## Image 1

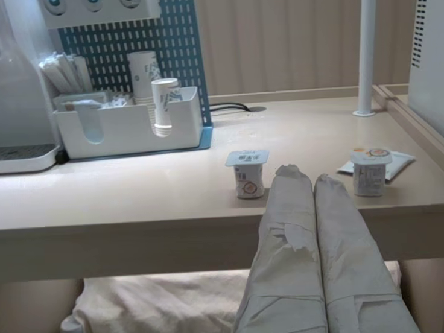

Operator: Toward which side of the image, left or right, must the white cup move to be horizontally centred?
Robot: right
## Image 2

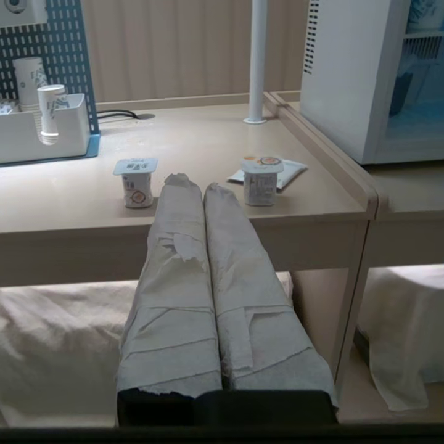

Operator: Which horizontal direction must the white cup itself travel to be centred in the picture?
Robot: right
